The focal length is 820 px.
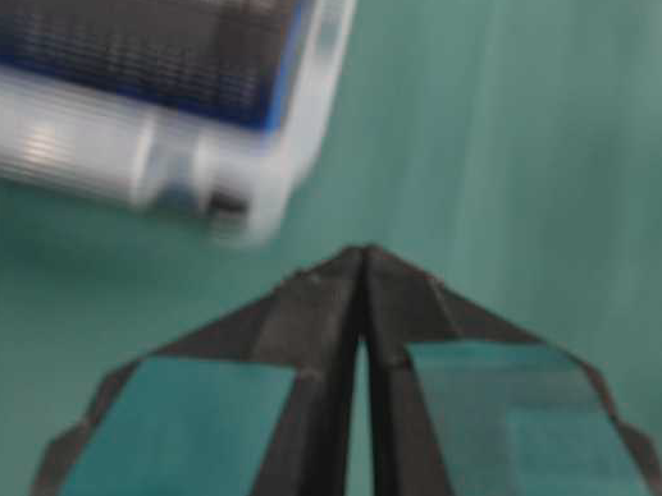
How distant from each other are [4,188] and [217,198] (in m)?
0.16

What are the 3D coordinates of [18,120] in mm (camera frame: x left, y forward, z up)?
(111, 291, 45)

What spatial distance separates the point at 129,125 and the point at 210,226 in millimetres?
161

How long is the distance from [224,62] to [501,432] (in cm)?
29.3

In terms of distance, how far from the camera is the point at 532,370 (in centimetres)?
9.5

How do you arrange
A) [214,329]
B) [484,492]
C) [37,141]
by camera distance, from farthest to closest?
[37,141], [214,329], [484,492]

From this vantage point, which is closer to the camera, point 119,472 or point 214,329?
point 119,472

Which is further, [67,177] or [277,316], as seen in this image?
[67,177]

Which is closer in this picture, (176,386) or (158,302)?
(176,386)

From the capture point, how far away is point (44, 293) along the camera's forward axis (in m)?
0.44

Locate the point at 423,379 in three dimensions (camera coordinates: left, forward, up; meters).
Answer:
(-0.011, 0.096, -0.015)

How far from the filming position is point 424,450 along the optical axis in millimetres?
88

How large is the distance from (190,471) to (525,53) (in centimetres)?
46.2

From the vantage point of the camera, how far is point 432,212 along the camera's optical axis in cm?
47.6

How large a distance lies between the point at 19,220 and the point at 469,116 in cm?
26.3

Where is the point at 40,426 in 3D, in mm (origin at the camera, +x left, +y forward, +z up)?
(150, 426, -92)

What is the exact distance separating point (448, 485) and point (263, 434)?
21mm

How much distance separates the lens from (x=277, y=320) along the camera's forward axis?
118 millimetres

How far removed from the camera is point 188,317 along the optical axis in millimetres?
444

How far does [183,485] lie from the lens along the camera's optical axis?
0.263 feet

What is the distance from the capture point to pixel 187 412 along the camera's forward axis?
9.3 centimetres

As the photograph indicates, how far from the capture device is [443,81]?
19.30 inches

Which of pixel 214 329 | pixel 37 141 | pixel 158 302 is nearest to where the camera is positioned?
pixel 214 329
